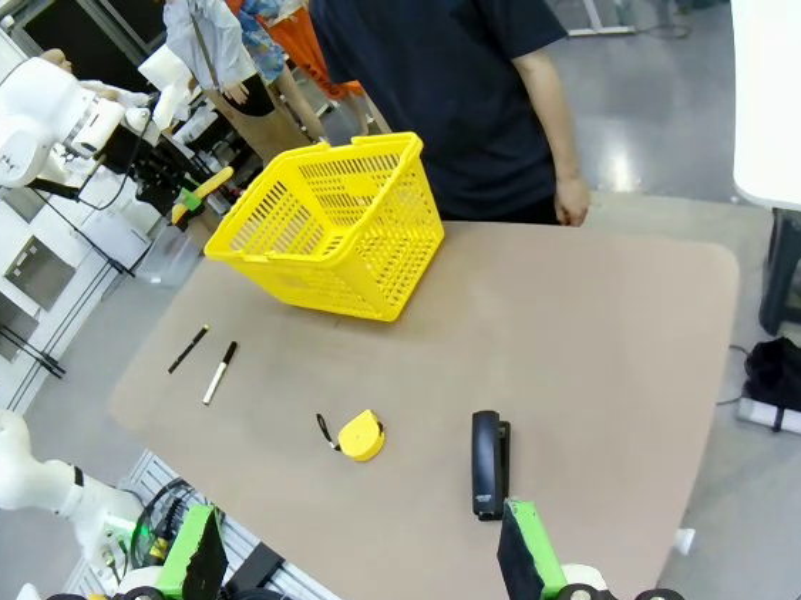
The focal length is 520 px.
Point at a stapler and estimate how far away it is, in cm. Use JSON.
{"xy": [487, 461], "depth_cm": 52.7}
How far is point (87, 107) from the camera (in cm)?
55.7
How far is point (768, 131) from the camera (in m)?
0.597
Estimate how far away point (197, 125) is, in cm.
285.4
